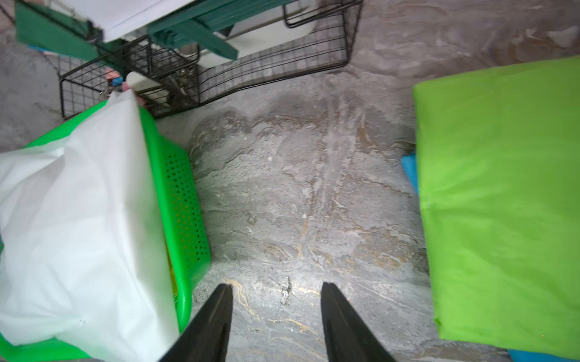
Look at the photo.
[INFO] forward reach from the jaw tips to the lime green folded raincoat: 8 centimetres
[INFO] hand lateral shift for the lime green folded raincoat: 18 centimetres right
